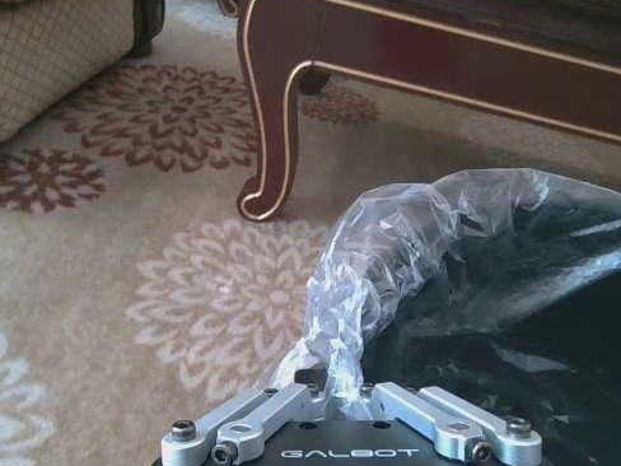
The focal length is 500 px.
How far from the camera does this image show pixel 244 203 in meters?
0.943

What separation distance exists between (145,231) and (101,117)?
0.429 meters

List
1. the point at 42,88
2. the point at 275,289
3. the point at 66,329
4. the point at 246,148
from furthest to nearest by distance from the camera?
1. the point at 246,148
2. the point at 42,88
3. the point at 275,289
4. the point at 66,329

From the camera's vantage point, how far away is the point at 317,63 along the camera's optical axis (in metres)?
0.778

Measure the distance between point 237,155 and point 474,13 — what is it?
0.597m

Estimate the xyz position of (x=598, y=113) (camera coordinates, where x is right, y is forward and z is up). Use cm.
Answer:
(43.5, 76.6, 17.9)

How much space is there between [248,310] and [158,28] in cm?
106.1

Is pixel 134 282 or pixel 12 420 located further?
pixel 134 282

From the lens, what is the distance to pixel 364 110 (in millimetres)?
1512

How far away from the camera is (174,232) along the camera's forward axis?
2.908 ft

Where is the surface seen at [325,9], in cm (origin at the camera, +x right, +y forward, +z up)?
(2.1, 73.1, 31.7)

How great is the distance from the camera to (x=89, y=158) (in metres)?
1.015

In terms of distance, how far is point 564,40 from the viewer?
71.0cm

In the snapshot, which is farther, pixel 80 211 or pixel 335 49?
pixel 80 211

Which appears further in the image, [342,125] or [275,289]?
[342,125]

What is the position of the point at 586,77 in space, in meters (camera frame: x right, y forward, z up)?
(0.399, 0.737, 0.225)

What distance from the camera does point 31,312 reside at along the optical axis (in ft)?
2.242

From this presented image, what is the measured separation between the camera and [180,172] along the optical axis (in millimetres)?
1040

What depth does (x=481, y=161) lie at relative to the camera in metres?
1.386

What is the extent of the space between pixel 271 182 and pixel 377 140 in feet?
1.747

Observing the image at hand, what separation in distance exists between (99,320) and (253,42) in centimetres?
46.8

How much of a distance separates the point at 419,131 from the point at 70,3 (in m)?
0.923

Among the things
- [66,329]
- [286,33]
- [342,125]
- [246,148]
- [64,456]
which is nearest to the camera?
[64,456]
